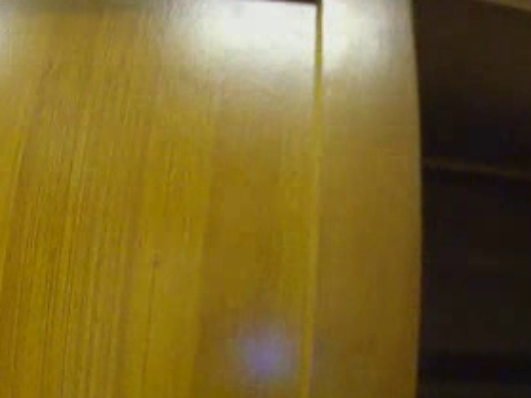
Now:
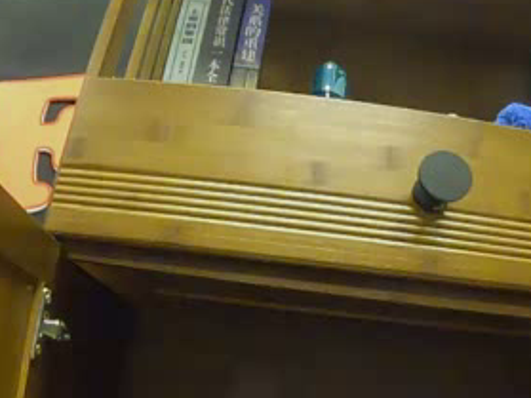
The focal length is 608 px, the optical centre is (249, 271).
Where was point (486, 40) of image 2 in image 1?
out of view
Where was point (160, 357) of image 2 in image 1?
hidden
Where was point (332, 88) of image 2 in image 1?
out of view
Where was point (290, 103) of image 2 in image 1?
out of view
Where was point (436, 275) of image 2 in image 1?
out of view
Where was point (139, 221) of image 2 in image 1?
out of view
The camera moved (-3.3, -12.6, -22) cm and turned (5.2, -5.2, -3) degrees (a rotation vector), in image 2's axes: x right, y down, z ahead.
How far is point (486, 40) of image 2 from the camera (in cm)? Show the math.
Same point in image 1: out of view, so can't triangulate
Depth: about 87.1 cm
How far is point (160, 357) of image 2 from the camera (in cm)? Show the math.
Same point in image 1: hidden, so can't triangulate
Depth: about 74.8 cm
